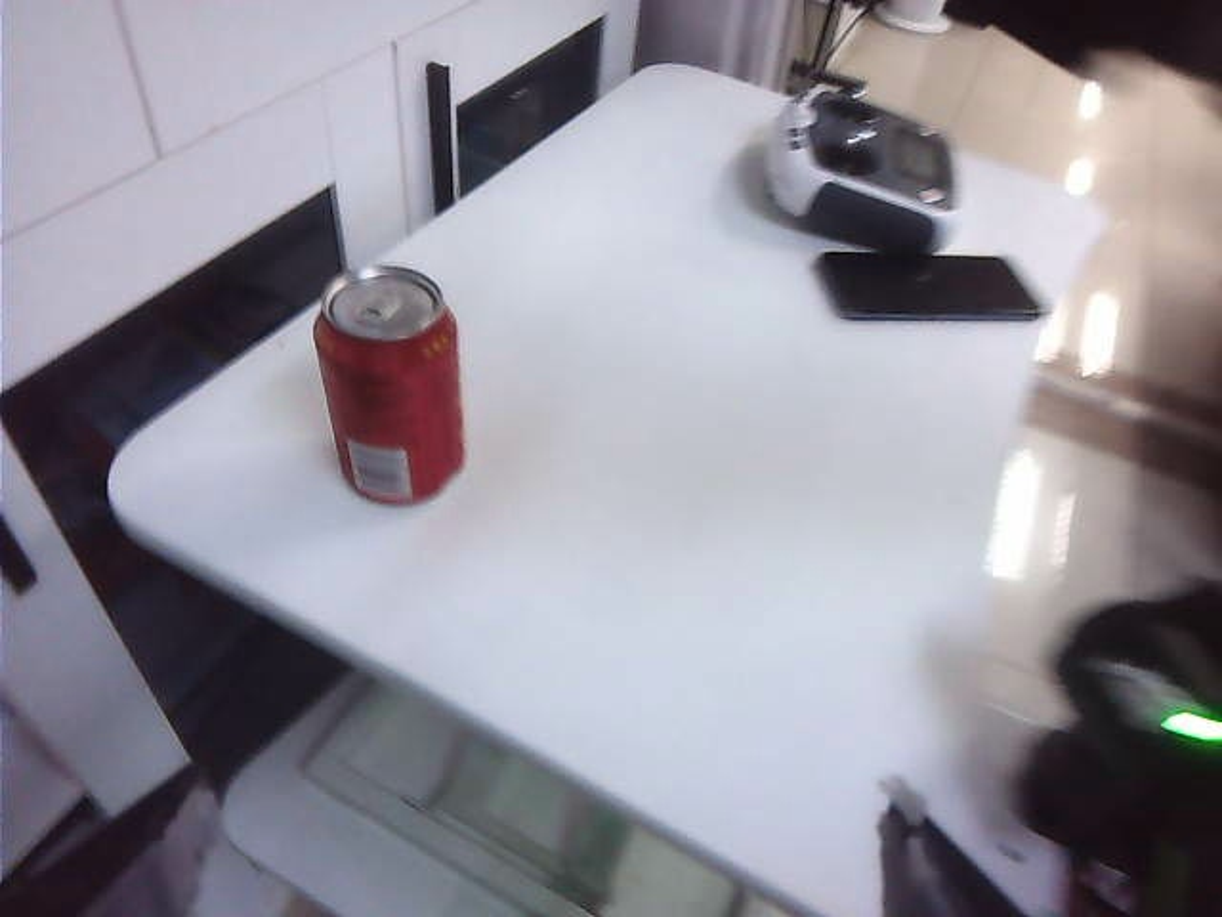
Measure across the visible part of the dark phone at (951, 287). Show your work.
Physical size ~ 15.5 cm
Endpoints: (823, 286), (1027, 288)
Size in pixels = sqrt((1027 - 823)**2 + (288 - 286)**2) = 204 px
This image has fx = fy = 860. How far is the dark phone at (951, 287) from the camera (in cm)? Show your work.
Depth = focal length * physical size / size in pixels = 860 * 15.5 / 204 = 65.3 cm
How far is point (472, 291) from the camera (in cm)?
59.0
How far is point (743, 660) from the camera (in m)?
0.415
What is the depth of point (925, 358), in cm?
59.3
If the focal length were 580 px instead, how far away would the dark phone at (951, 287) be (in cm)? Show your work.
Depth = focal length * physical size / size in pixels = 580 * 15.5 / 204 = 44.1 cm
